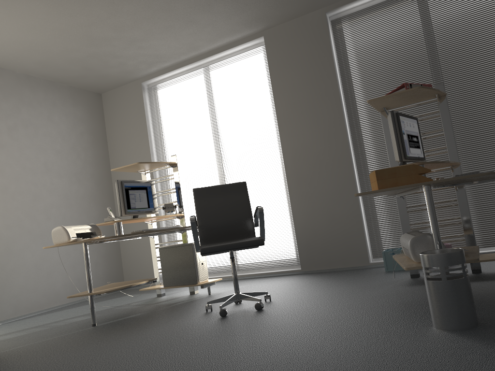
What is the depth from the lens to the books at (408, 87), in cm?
347.6
